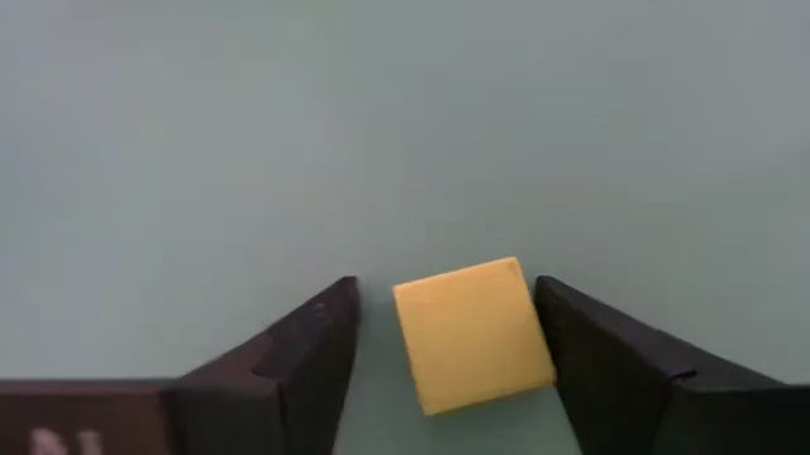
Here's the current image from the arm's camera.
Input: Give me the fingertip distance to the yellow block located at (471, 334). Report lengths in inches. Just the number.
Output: 1.0
